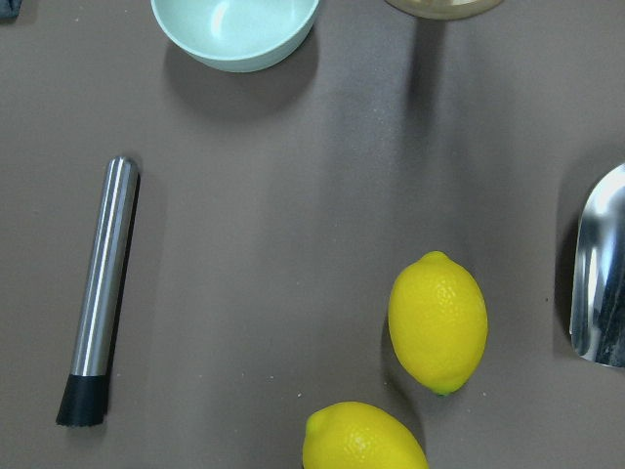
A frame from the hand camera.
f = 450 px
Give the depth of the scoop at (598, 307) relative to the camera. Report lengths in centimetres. The depth is 32.1 cm.
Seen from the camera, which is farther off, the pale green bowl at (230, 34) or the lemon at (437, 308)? Farther: the pale green bowl
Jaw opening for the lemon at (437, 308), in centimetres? 6.9 cm wide.
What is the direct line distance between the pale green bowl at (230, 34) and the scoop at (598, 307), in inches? Looks like 14.3 in.
